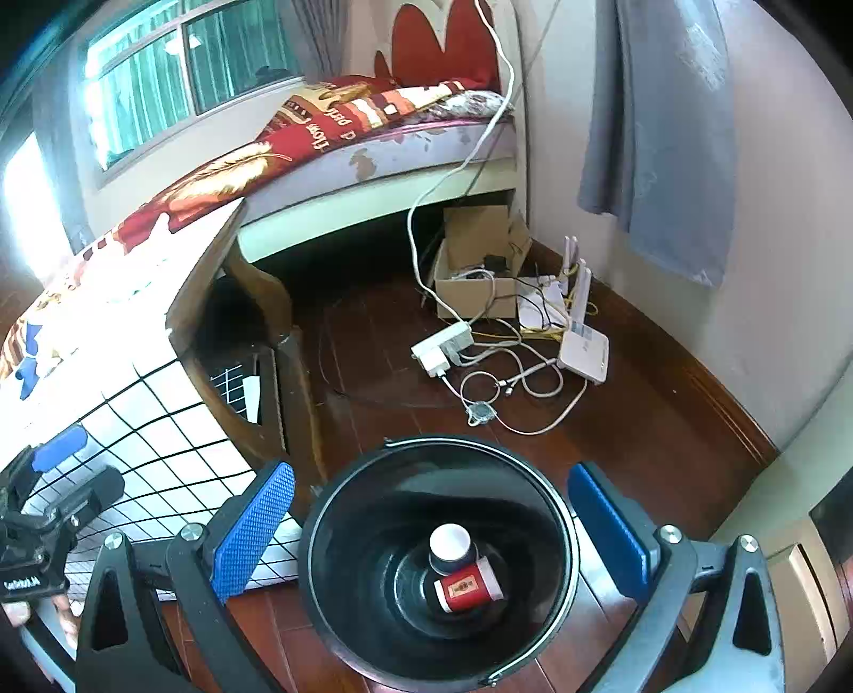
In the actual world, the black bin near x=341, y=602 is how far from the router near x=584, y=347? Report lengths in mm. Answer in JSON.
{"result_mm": 632}
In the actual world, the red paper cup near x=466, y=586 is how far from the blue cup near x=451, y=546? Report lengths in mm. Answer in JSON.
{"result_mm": 59}
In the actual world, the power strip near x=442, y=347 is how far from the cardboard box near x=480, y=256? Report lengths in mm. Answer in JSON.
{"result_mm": 395}
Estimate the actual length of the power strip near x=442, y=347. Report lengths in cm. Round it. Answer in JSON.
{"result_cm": 13}
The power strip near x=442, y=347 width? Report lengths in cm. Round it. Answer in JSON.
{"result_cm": 8}
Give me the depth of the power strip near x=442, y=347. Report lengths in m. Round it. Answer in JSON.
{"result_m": 0.69}
